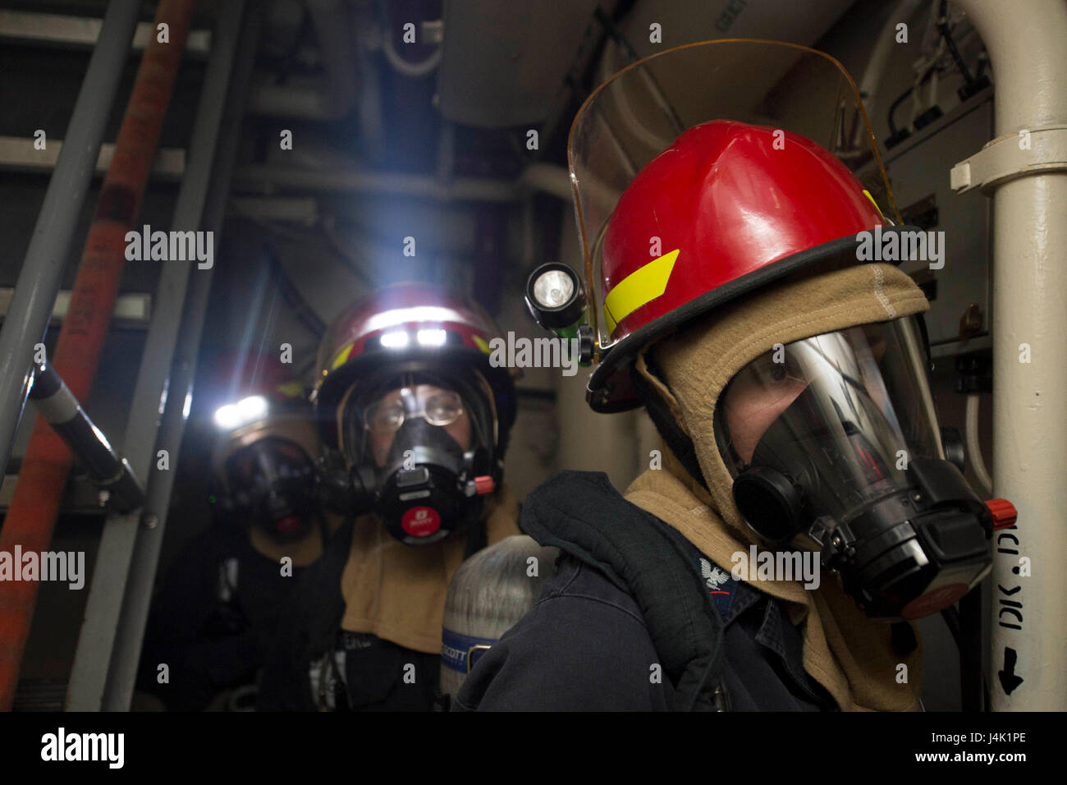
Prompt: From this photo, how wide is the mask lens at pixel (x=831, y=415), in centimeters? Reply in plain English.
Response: I'd estimate 16.7 centimetres.

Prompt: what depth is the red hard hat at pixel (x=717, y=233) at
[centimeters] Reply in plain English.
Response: Roughly 64.1 centimetres from the viewpoint.

